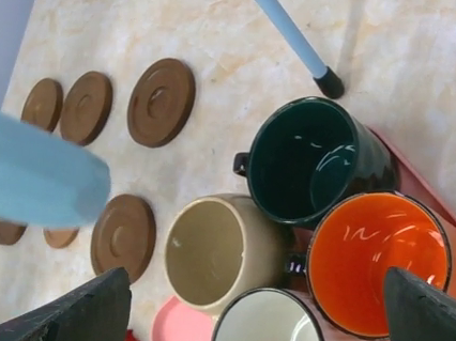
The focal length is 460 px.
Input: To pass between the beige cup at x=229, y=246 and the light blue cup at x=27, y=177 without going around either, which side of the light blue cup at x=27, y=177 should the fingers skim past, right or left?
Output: Right.
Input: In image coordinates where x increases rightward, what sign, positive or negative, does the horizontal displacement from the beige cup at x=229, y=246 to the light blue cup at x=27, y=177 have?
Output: Negative.
